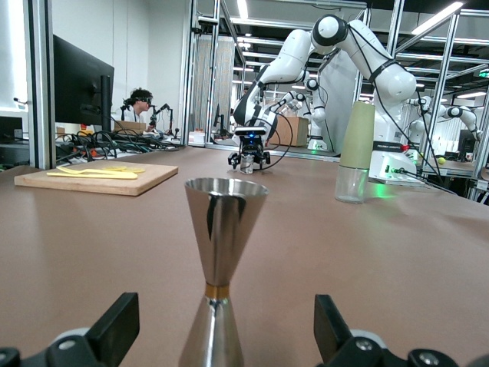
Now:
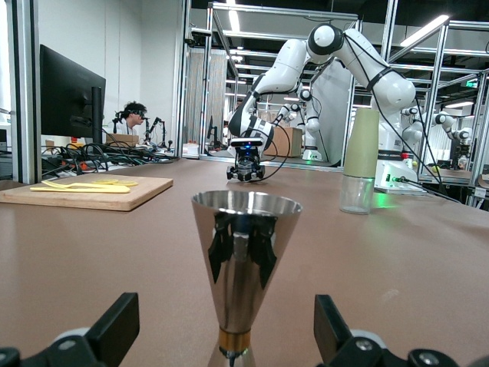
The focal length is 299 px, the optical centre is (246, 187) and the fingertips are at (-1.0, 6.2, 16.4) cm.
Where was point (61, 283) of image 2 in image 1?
[78, 255]
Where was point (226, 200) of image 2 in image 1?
[212, 185]
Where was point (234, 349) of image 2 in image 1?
[216, 298]
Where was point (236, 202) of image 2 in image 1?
[220, 187]
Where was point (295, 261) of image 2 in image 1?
[285, 243]
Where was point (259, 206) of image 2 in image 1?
[238, 190]
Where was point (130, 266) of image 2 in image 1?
[138, 242]
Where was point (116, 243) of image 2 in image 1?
[125, 223]
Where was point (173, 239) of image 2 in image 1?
[176, 221]
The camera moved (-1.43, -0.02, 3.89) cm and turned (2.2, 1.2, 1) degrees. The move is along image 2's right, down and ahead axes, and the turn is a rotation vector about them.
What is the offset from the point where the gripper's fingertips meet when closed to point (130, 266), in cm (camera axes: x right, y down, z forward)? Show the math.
Match in image 1: (138, 242)
Lens distortion: small, but the shift is too small to rely on once the turn is undone
Estimated depth ≈ 30.9 cm
Right of the camera = (x − centre x) × depth / focal length = (130 − 246) × 30.9 / 299 = -12.0 cm
Down from the camera = (y − centre y) × depth / focal length = (266 − 187) × 30.9 / 299 = 8.2 cm
From the fingertips = (right, down, depth) − fingertips = (-12.0, 8.2, 30.9) − (-1.0, 6.2, 16.4) = (-11.0, 2.0, 14.5) cm
Between the fingers? no
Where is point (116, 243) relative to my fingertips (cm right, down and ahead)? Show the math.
Match in image 1: (125, 223)
Lens distortion: small
Corrected for the turn = (125, 223) rotated by (-2.2, -1.2, -1) degrees = (118, 237)
Shift in y = 237 − 243 = -6 px, too small to triangulate
Estimated depth ≈ 37.1 cm
Right of the camera ≈ -16.3 cm
Down from the camera ≈ 6.9 cm
From the fingertips = (right, down, depth) − fingertips = (-16.3, 6.9, 37.1) − (-1.0, 6.2, 16.4) = (-15.3, 0.7, 20.7) cm
Between the fingers? no
